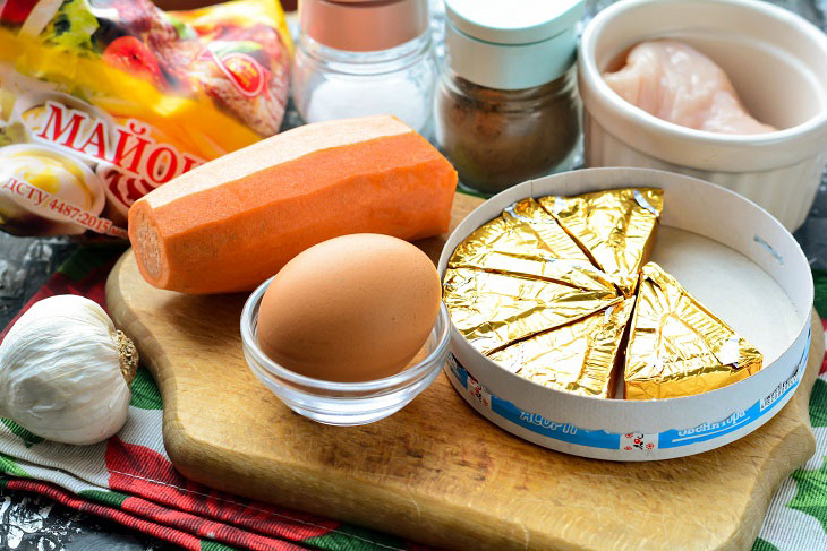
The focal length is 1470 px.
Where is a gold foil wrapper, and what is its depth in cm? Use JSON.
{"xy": [516, 304], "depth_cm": 45.6}
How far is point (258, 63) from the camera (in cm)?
55.3
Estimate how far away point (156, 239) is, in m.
0.470
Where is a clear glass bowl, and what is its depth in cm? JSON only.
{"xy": [343, 394], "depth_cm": 42.3}
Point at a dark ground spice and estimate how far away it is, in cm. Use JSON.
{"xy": [506, 130], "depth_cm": 52.7}
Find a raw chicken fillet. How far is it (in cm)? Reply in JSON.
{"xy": [682, 89], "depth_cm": 52.2}
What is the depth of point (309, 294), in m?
0.411
